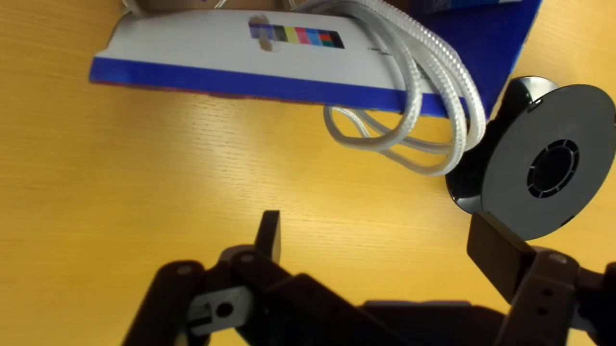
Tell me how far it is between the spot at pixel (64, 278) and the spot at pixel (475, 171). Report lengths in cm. 47.1 cm
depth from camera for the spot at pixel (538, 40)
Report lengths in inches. 16.6 in
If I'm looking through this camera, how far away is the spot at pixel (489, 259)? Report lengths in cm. 14.3 cm
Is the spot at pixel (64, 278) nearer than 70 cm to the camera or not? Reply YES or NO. YES
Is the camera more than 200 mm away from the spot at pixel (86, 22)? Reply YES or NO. YES
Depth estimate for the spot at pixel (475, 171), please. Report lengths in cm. 42.3 cm
